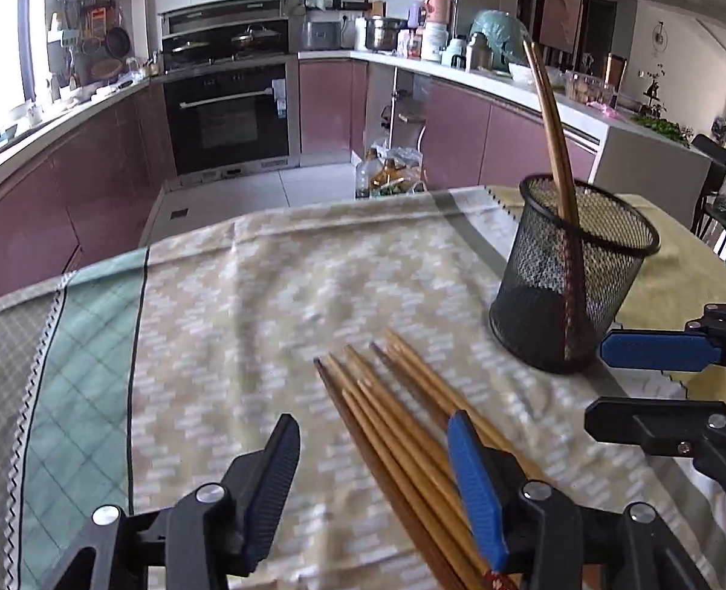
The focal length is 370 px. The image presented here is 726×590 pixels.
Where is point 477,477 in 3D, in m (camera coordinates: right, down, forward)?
(0.028, 0.044, 0.080)

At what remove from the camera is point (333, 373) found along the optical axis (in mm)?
201

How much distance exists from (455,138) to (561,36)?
2.982 metres

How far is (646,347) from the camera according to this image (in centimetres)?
12.9

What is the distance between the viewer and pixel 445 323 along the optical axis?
0.234 m

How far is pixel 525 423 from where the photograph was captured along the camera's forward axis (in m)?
0.176

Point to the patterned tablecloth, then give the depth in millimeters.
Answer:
[249, 311], 235 millimeters

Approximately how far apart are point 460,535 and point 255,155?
2470 mm

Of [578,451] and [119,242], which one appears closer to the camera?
[578,451]

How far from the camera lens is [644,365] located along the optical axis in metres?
0.132

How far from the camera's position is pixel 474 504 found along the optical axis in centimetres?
7.8

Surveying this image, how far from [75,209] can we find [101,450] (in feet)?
3.623

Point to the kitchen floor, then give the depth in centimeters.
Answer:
(249, 190), 212.1 centimeters

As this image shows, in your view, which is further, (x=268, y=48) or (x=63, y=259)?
(x=268, y=48)

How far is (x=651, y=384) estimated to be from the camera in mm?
192

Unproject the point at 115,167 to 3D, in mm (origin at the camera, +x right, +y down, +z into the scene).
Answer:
(-1043, -559, 1252)

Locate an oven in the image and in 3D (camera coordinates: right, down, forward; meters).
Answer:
(231,116), at (-0.816, -1.121, 2.024)

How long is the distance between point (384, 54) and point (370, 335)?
1867 millimetres

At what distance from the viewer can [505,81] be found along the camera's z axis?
0.891 meters

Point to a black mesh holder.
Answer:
(573, 273)
